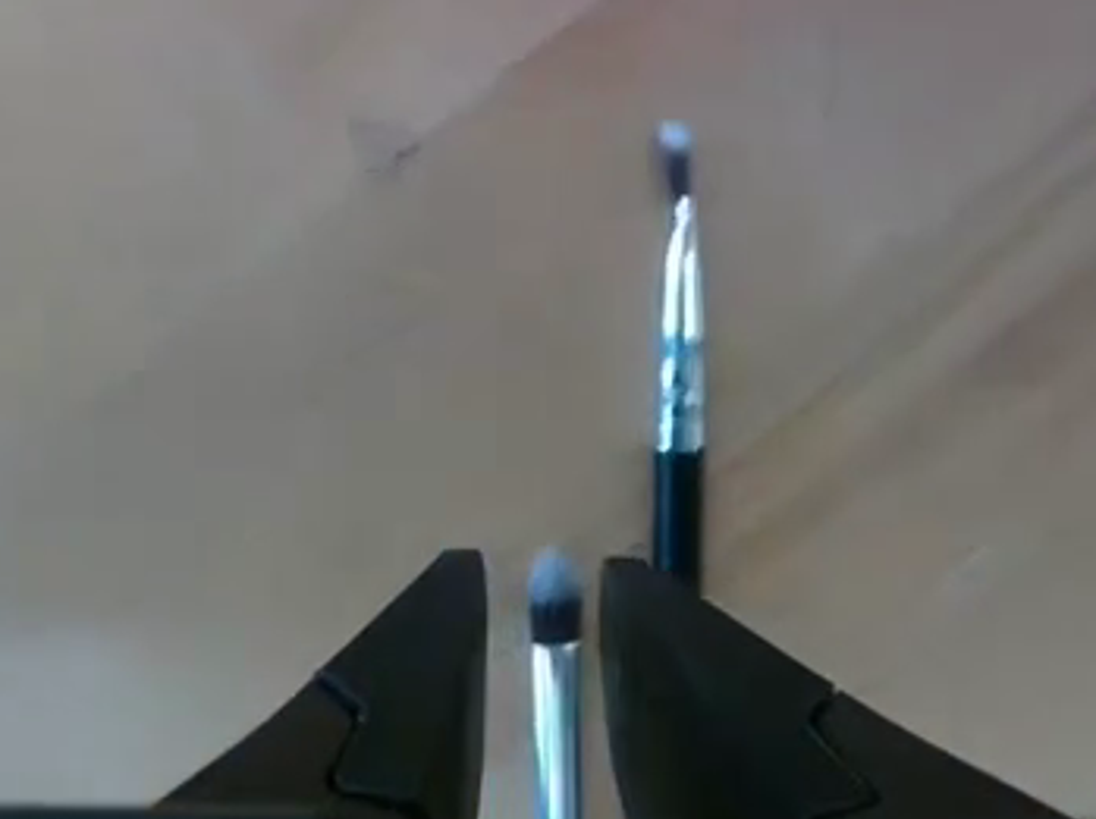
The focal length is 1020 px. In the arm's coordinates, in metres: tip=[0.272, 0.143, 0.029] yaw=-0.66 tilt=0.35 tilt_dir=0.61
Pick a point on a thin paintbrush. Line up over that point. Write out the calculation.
Thin paintbrush: pixel (548, 764)
Going straight down, the gripper lands at: (512, 586)
Gap right in the image ≈ 0.005 m
Gap up in the image ≈ -0.025 m
Image right, in the arm's axes = (cos(yaw), sin(yaw)) = (cos(-0.66), sin(-0.66)) = (0.790, -0.613)
Image up, in the arm's axes = (-sin(yaw), cos(yaw)) = (0.613, 0.790)
Move = gap right * image right + gap up * image up = 0.005 * (0.790, -0.613) + (-0.025) * (0.613, 0.790) = (-0.011, -0.023) m
Target = tip + move = (0.272, 0.143) + (-0.011, -0.023) = (0.261, 0.120) m
Distance to move = sqrt((-0.011)^2 + (-0.023)^2) = 0.025 m
Lined up already (within 0.02 m)? 0.025 >= 0.02, so no
